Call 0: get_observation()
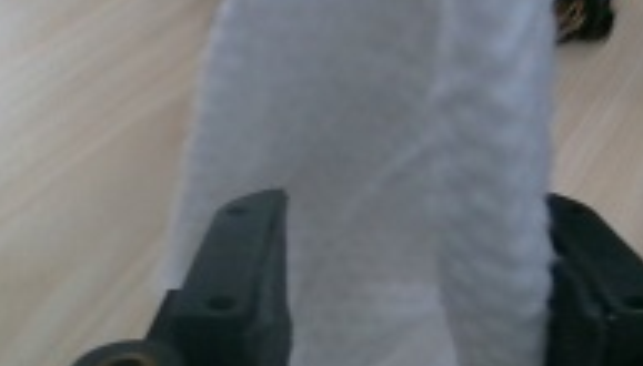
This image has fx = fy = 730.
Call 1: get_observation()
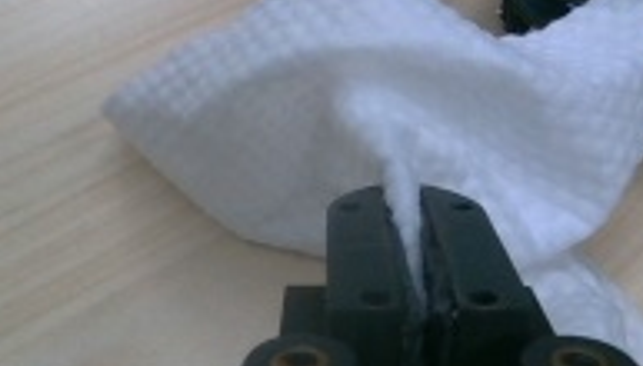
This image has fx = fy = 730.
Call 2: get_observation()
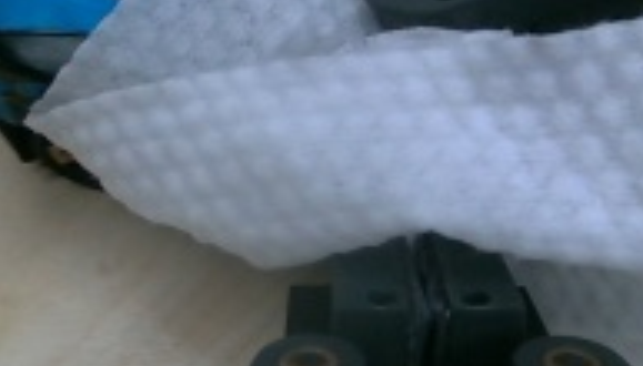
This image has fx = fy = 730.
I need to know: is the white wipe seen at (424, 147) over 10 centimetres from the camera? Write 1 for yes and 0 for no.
0
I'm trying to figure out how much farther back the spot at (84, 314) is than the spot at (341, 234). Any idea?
3.2 centimetres
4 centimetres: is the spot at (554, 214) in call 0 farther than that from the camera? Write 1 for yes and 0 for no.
1
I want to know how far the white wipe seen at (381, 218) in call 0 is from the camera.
12.4 centimetres
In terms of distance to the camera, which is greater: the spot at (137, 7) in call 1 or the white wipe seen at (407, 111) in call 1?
The spot at (137, 7) in call 1
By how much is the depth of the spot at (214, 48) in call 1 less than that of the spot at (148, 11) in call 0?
15.7 centimetres
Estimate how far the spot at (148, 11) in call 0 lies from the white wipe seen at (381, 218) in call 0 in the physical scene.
18.0 centimetres
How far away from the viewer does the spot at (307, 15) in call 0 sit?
9.9 centimetres
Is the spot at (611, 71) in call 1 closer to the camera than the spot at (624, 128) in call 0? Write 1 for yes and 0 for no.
1
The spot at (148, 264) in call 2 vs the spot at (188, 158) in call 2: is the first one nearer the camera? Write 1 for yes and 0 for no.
0
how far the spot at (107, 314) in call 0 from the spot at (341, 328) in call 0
7.7 centimetres
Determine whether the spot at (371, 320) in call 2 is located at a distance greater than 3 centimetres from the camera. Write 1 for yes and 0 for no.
1
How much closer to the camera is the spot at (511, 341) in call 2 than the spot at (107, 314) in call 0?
12.3 centimetres
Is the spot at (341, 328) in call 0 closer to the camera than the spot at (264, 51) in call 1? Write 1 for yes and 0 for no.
0
